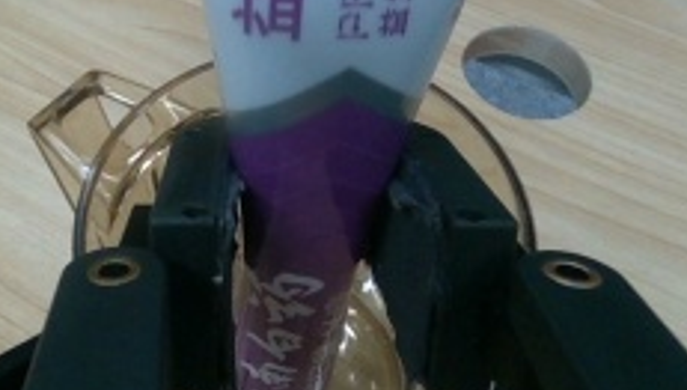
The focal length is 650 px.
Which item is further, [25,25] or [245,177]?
[25,25]

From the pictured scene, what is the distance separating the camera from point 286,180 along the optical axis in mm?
84

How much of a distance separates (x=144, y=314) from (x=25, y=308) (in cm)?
15.7

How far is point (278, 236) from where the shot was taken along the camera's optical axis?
91 mm

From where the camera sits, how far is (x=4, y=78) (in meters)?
0.243

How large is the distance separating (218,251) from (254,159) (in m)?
0.015

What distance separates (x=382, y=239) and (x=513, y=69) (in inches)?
8.67

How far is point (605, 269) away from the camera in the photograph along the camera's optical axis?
0.255 feet

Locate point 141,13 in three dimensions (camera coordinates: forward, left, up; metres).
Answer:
(0.269, 0.089, 0.080)

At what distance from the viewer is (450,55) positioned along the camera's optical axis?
277 mm

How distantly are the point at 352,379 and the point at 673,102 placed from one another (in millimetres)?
171

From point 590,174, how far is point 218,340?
0.648ft

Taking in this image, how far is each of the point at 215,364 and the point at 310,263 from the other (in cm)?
2.1

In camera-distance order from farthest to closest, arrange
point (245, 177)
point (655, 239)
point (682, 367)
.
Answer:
point (655, 239), point (245, 177), point (682, 367)

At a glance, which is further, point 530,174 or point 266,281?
point 530,174

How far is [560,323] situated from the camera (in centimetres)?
6.8

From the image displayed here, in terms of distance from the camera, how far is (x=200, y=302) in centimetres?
7.7

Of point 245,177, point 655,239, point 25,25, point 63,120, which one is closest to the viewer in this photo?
point 245,177

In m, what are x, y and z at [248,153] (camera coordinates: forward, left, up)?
(0.084, 0.013, 0.005)

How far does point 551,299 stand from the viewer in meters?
0.072

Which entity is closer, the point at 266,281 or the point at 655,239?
the point at 266,281

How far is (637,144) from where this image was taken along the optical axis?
0.843 feet

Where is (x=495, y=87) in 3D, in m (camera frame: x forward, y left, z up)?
(0.286, -0.063, 0.046)
